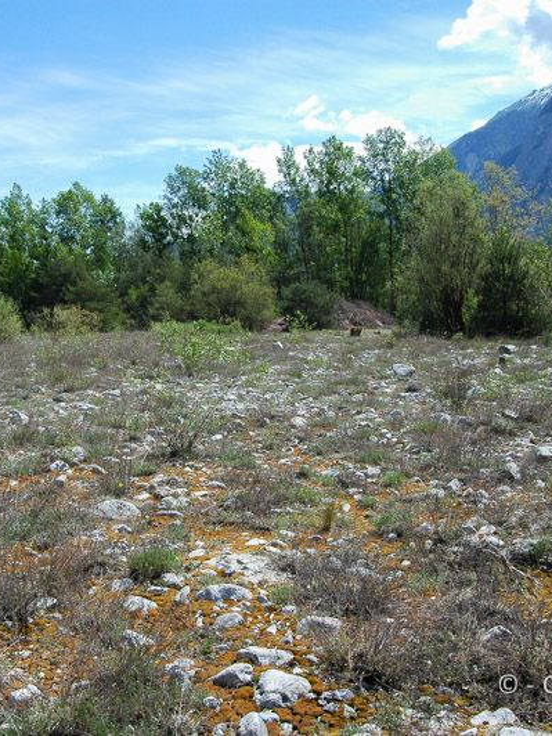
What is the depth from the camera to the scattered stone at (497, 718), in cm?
335.4
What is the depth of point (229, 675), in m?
3.775
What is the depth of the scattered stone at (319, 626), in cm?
427.3
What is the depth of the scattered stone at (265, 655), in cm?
398.6
